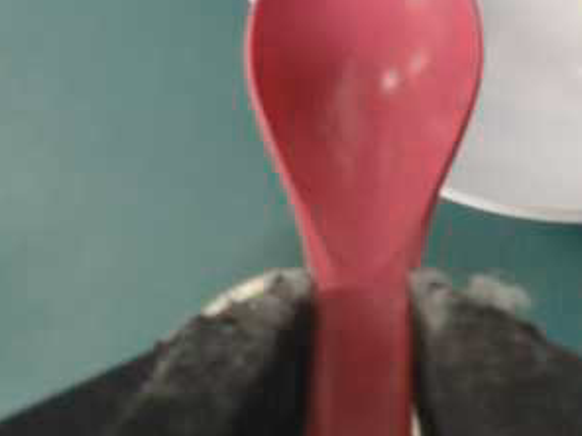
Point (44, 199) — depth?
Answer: About 35.1 cm
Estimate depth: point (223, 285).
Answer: About 33.0 cm
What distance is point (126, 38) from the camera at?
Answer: About 35.5 cm
